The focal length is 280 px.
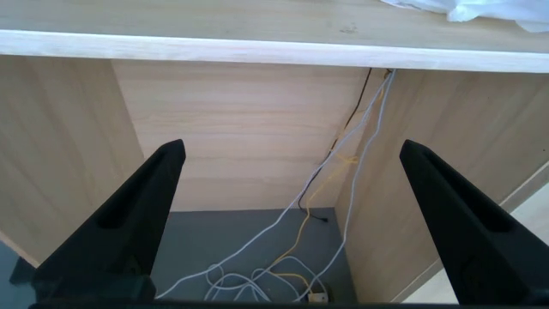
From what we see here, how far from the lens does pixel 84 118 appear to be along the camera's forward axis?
1.835ft

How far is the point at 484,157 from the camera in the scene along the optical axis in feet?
1.59

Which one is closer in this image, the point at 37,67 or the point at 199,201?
the point at 37,67

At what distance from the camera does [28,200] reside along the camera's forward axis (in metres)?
0.42

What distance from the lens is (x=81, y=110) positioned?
550 mm

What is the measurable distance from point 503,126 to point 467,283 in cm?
48.3

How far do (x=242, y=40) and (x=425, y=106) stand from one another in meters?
0.55

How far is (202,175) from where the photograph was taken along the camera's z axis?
984 mm

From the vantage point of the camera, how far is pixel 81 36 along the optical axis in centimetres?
20.5

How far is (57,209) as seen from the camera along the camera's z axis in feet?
1.60

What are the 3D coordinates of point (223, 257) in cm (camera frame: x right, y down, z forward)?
(-18.6, 34.4, 103.1)

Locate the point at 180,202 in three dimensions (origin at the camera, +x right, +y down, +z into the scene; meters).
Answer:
(-0.364, 0.155, 1.090)

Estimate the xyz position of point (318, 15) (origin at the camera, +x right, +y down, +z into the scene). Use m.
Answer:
(0.041, -0.138, 0.259)

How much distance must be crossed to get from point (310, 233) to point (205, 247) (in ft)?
1.33

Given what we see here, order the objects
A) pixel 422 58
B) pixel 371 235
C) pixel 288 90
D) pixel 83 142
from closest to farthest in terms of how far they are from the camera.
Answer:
pixel 422 58
pixel 83 142
pixel 288 90
pixel 371 235

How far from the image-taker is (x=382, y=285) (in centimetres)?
82.8

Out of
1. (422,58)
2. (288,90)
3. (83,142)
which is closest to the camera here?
(422,58)

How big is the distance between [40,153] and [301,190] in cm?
81.7

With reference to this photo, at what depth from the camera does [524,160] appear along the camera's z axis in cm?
41.8

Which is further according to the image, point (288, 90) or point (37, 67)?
point (288, 90)

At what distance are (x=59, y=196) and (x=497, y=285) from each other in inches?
23.70

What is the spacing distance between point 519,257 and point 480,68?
0.773 ft

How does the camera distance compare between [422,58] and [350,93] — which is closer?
[422,58]
